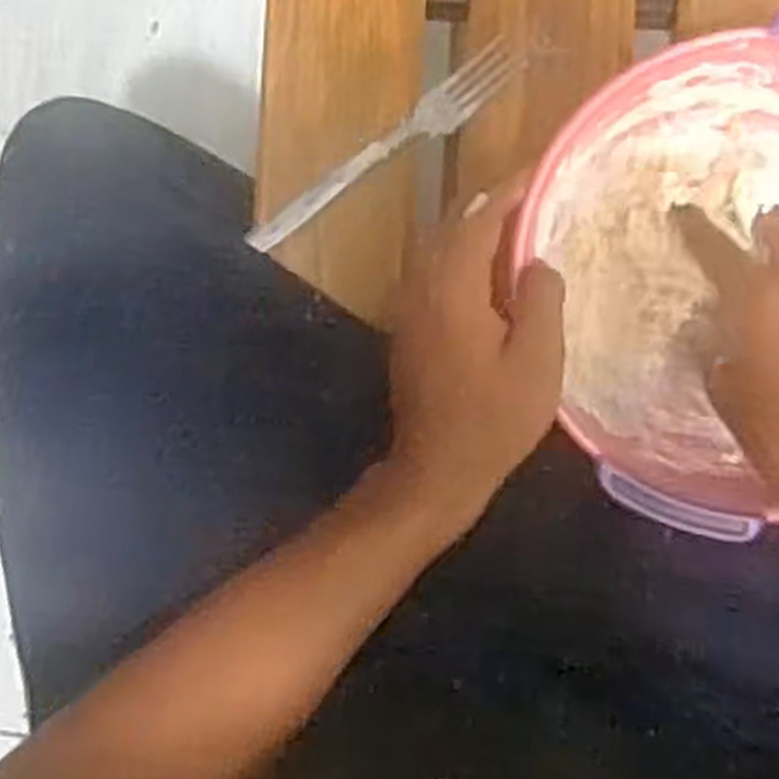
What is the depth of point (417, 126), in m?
0.571
